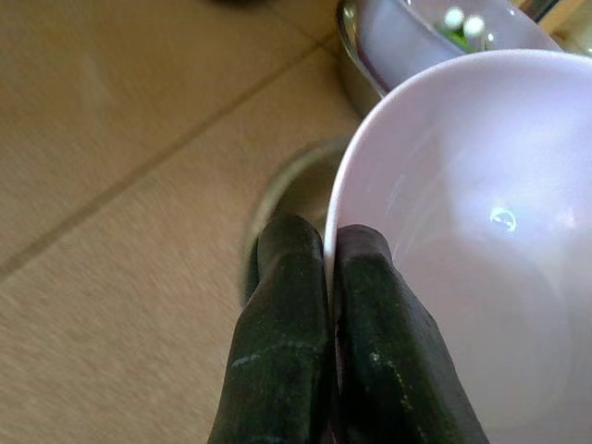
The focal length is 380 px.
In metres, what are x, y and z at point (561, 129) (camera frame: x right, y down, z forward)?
(0.090, -0.031, 0.127)

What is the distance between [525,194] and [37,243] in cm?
17.5

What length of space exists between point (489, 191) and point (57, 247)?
0.16m

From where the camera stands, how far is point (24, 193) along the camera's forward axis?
5.15 inches

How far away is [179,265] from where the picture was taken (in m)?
0.14

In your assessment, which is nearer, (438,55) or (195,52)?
(438,55)

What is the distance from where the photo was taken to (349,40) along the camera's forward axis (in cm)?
21.2

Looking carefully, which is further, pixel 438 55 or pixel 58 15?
pixel 58 15

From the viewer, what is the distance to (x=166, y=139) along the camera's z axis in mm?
167

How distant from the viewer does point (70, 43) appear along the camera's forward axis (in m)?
0.17

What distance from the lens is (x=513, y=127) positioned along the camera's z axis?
0.13 meters

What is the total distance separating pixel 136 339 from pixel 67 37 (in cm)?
14.9

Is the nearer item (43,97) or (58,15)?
(43,97)

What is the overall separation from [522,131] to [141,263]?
5.62 inches

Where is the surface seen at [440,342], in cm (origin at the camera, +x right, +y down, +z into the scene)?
(2.4, 2.0, 6.2)

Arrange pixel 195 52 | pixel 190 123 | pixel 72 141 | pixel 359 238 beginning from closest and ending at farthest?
1. pixel 359 238
2. pixel 72 141
3. pixel 190 123
4. pixel 195 52

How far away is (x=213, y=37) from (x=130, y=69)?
0.06 meters

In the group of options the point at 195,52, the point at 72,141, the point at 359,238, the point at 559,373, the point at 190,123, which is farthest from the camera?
the point at 195,52

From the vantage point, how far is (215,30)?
223 millimetres

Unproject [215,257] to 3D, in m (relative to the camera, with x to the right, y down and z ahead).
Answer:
(-0.032, 0.014, 0.145)

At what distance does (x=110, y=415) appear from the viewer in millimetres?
107

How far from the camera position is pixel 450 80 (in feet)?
0.36

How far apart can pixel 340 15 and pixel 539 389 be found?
0.21 metres
